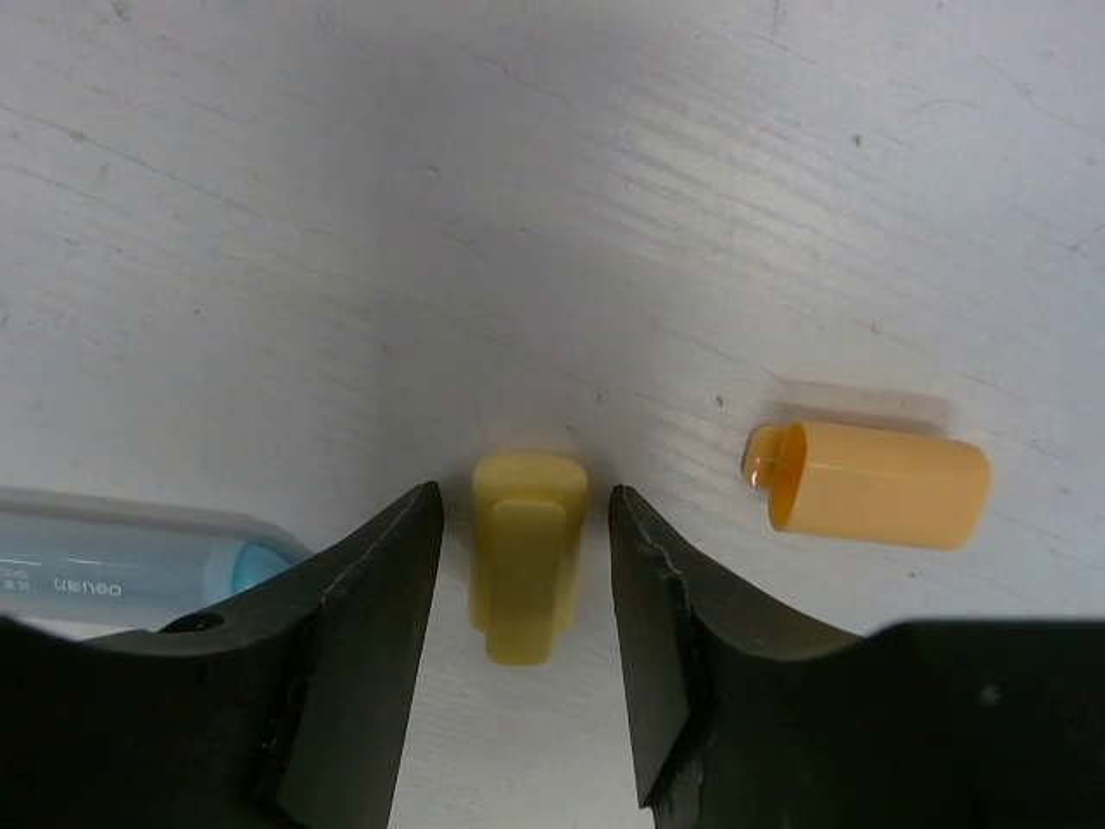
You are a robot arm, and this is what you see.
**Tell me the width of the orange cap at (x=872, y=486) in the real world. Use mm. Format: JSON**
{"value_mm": 24}

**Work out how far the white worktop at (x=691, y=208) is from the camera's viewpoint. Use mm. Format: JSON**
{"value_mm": 127}

